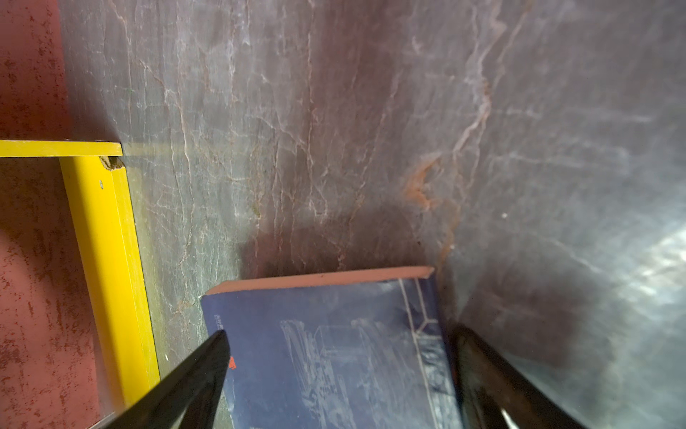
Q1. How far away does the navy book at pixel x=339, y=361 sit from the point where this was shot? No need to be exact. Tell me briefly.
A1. The camera is separated from the navy book at pixel x=339, y=361 by 4 inches.

